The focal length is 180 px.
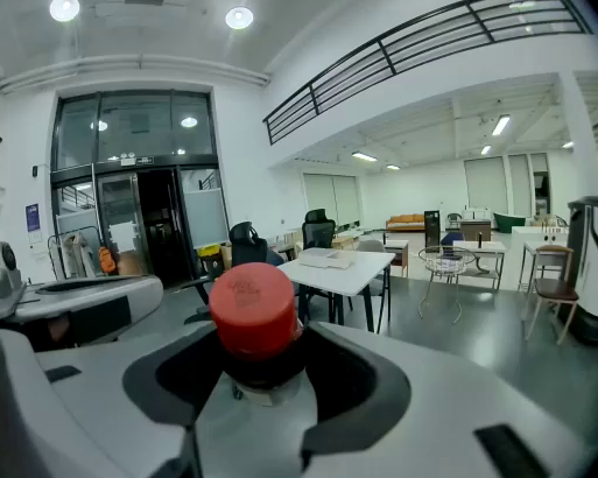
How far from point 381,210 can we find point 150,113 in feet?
24.001

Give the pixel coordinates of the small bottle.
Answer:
[252,308]

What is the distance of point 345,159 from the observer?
16.468 ft

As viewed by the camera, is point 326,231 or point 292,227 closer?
point 326,231

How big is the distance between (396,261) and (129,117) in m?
5.474

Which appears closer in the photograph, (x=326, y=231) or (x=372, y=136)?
(x=326, y=231)

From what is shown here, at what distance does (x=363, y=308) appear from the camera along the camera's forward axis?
1922mm

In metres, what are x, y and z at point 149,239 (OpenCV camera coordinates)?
(-2.810, 0.018, 2.630)

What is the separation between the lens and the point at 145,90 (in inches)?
81.47

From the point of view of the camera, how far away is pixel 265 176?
3897 millimetres

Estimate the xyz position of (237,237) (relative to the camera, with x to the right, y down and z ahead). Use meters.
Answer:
(-0.430, -0.012, 1.179)

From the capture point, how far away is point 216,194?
3.439m

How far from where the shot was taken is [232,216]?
3.417 metres

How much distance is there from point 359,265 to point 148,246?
3.537m

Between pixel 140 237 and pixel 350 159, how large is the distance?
5723mm

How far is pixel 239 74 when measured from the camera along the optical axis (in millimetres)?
3052

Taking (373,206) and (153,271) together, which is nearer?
(153,271)

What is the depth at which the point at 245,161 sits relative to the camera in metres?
3.541
